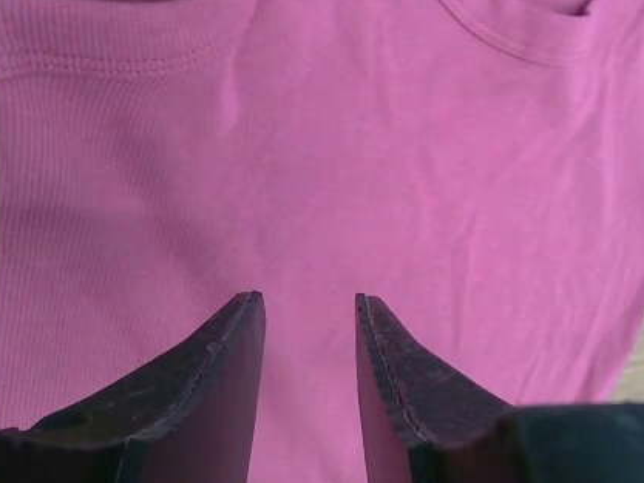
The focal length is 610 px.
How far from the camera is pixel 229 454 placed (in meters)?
0.098

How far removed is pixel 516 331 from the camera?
11.99 inches

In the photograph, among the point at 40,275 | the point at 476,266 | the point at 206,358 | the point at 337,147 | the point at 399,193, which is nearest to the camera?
the point at 206,358

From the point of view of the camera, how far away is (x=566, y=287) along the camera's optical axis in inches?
12.39

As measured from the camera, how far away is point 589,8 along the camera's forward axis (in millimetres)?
257

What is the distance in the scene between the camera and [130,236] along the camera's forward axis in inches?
7.61

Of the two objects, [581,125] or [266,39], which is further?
[581,125]

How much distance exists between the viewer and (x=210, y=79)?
19.1cm

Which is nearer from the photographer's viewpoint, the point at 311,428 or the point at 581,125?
the point at 311,428

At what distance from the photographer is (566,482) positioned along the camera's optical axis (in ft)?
0.101

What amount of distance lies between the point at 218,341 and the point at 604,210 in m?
0.266

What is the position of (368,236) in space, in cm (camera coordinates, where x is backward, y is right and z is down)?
(-24.0, 1.8, -0.2)

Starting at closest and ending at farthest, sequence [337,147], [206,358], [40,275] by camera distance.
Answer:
[206,358] < [40,275] < [337,147]

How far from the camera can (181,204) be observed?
199 millimetres

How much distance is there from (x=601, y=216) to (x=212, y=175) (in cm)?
21.4

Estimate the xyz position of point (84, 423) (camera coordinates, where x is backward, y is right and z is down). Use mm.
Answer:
(-72, -28, 22)

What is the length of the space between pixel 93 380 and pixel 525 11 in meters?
0.217

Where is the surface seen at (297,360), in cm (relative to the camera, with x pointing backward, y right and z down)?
(-24.1, -1.0, 4.7)

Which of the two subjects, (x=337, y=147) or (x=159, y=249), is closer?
(x=159, y=249)

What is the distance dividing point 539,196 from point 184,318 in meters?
0.174

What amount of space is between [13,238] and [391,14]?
146 mm

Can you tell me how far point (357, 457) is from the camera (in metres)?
0.275

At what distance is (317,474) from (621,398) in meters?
0.224
